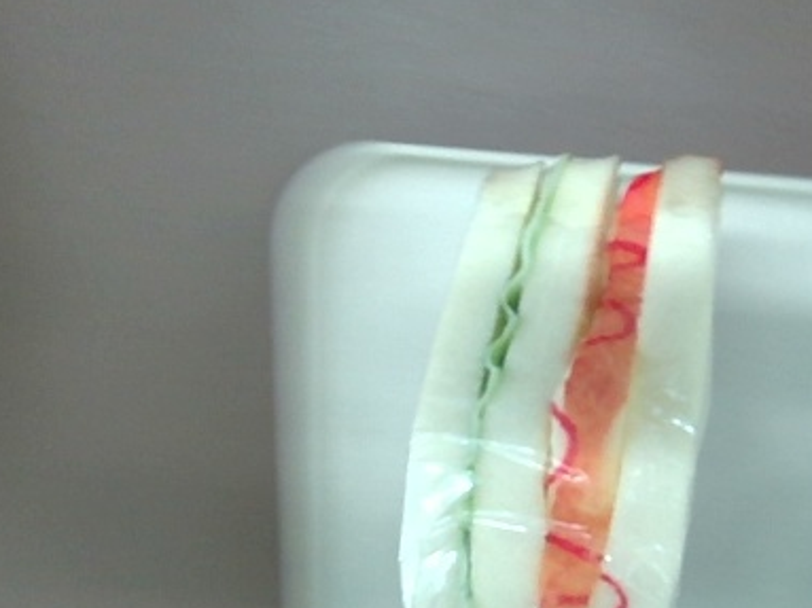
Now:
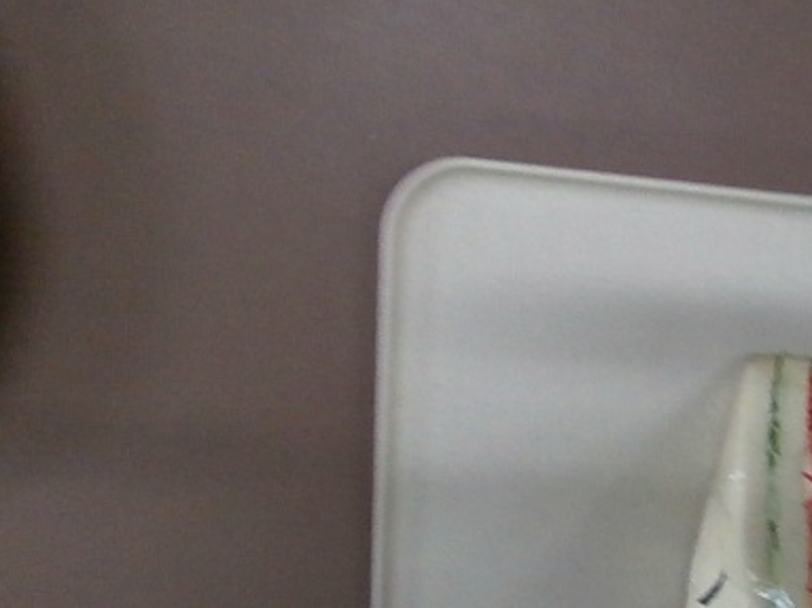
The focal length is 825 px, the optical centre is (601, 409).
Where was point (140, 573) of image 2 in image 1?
out of view
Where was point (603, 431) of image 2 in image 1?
hidden
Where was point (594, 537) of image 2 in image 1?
out of view
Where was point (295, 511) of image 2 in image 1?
[209, 590]
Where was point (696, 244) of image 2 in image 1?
hidden
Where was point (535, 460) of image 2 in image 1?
hidden
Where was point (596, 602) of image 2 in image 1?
out of view
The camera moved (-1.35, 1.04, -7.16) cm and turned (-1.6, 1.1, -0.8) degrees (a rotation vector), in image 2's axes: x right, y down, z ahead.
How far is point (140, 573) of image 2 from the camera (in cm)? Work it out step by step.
Match in image 1: out of view, so can't triangulate
Depth by eye ≈ 39.6 cm
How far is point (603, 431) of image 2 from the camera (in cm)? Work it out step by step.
Match in image 1: hidden, so can't triangulate
Depth by eye ≈ 36.2 cm
